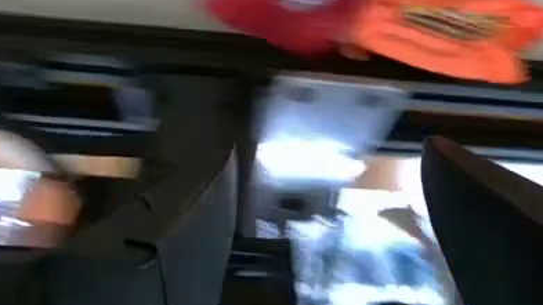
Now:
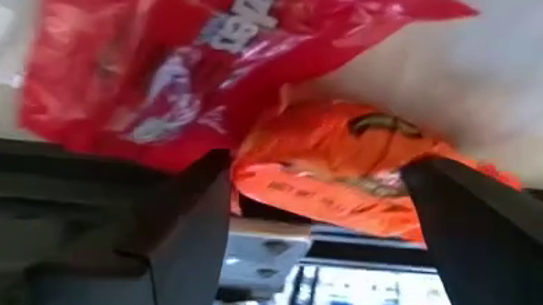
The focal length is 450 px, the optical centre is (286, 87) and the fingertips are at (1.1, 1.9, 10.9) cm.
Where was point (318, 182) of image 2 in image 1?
[418, 32]
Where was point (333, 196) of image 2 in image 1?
[428, 43]
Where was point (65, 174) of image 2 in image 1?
[214, 51]
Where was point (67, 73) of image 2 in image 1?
out of view
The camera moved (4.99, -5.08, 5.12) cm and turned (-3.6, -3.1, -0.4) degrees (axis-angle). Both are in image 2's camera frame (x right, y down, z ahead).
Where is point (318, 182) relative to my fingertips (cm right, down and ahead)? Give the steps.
Same point in image 1: (418, 32)
Lens distortion: small
Corrected for the turn = (418, 32) rotated by (3.6, 3.1, 0.4) degrees = (447, 3)
Parallax in y = 3 − 182 = -179 px
Pixels from centre = 3 − 87 = -84 px
Depth = (focal length × move down − pixels from centre × move ahead) / parallax = (450 × (-5.08) − (-84) × 5.12) / (-179) = (-2286 − (-430.08)) / (-179) = -1855.92 / (-179) = 10.4 cm
Right of the camera = (x − centre x) × depth / focal length = (318 − 286) × 10.4 / 450 = 0.7 cm
Down from the camera = (y − centre y) × depth / focal length = (182 − 87) × 10.4 / 450 = 2.2 cm
Offset = (right, down, depth) − fingertips = (0.7, 2.2, 10.4) − (1.1, 1.9, 10.9) = (-0.4, 0.3, -0.5) cm
Would closing now pinch that exact spot? yes
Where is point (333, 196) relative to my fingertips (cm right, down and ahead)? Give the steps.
Same point in image 1: (428, 43)
Lens distortion: small
Corrected for the turn = (428, 43) rotated by (3.6, 3.1, 0.4) degrees = (457, 14)
Parallax in y = 14 − 196 = -182 px
Pixels from centre = 14 − 87 = -73 px
Depth = (focal length × move down − pixels from centre × move ahead) / parallax = (450 × (-5.08) − (-73) × 5.12) / (-182) = (-2286 − (-373.76)) / (-182) = -1912.24 / (-182) = 10.5 cm
Right of the camera = (x − centre x) × depth / focal length = (333 − 286) × 10.5 / 450 = 1.1 cm
Down from the camera = (y − centre y) × depth / focal length = (196 − 87) × 10.5 / 450 = 2.5 cm
Offset = (right, down, depth) − fingertips = (1.1, 2.5, 10.5) − (1.1, 1.9, 10.9) = (0.0, 0.6, -0.4) cm
Would closing now pinch that exact spot? yes
